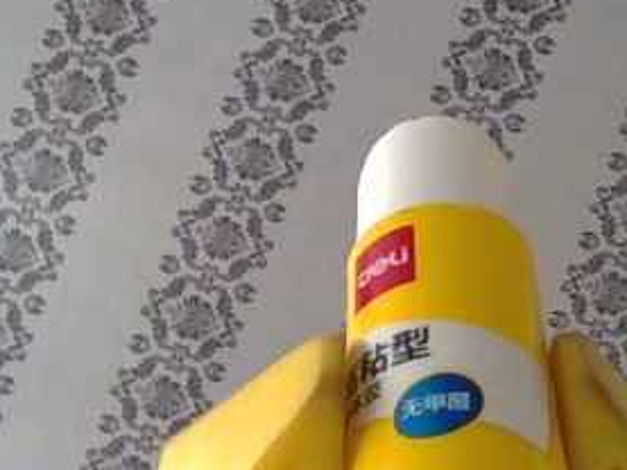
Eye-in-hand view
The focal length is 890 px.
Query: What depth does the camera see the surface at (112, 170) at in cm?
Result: 65.9
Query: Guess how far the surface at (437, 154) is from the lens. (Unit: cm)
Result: 12.0
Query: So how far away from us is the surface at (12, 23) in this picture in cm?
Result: 67.8
